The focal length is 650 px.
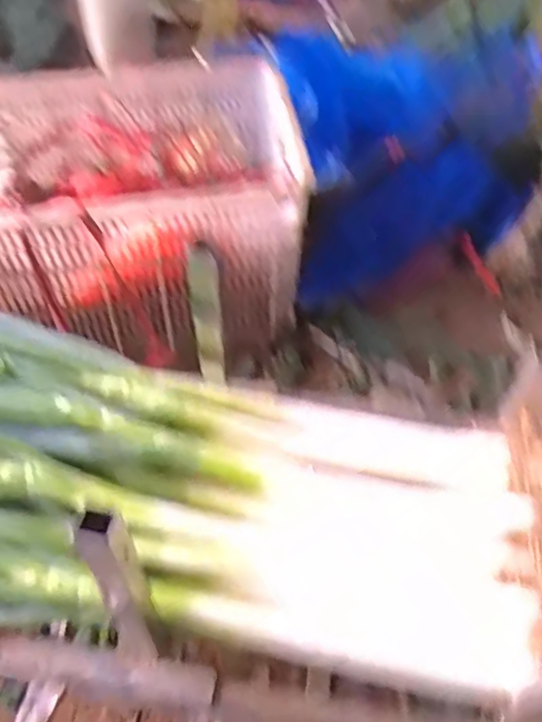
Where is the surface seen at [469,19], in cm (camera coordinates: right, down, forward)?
(42.4, -73.1, 144.2)

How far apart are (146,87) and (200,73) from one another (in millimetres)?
100

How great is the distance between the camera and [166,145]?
1141 millimetres

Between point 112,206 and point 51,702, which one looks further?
point 112,206

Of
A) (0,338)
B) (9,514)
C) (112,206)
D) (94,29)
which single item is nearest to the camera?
(9,514)

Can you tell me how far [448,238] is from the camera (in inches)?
49.88

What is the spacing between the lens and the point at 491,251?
1.240 m

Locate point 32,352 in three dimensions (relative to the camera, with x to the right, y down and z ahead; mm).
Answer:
(-250, -9, 673)

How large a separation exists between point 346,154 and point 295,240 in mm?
240

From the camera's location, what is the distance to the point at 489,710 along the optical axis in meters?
0.561

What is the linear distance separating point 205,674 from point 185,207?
1.819 feet

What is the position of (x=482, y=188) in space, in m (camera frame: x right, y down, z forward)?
(0.404, -0.329, 1.282)

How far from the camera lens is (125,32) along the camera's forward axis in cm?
162.9

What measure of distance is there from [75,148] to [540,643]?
0.979 metres

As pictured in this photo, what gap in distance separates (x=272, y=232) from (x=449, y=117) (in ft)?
1.771

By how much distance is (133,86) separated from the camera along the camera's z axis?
1.065m

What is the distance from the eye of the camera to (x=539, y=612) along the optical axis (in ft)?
1.884

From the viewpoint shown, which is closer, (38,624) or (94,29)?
(38,624)

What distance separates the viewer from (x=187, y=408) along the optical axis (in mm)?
669

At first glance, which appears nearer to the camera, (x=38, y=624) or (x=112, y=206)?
(x=38, y=624)

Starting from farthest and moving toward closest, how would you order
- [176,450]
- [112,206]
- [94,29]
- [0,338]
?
1. [94,29]
2. [112,206]
3. [0,338]
4. [176,450]

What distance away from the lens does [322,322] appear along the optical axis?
109.9cm

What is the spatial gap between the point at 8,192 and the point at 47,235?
13.63 inches
